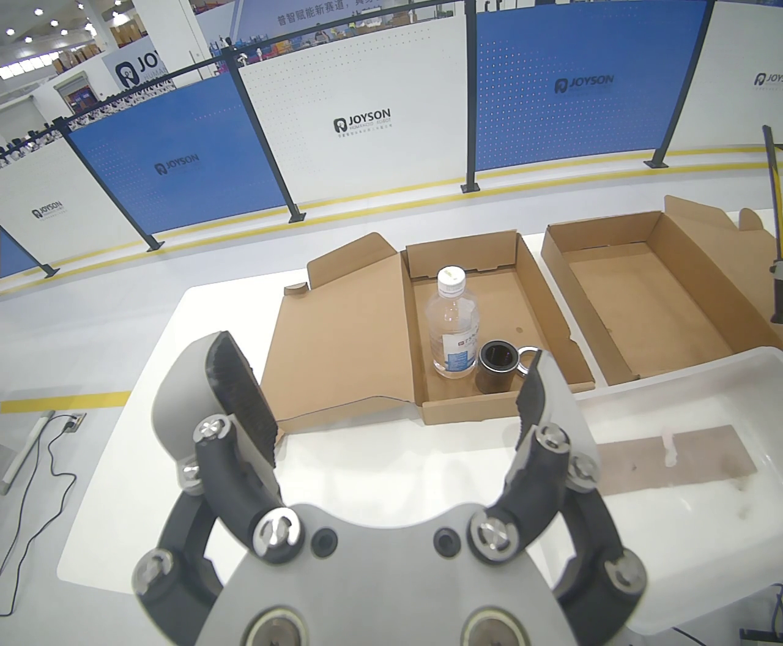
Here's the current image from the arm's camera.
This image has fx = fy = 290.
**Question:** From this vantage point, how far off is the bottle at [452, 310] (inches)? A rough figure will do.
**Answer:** 13

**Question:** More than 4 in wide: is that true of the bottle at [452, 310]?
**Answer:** no

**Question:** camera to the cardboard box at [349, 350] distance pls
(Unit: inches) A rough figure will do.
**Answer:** 18

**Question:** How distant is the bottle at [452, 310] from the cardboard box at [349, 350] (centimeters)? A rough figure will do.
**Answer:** 19

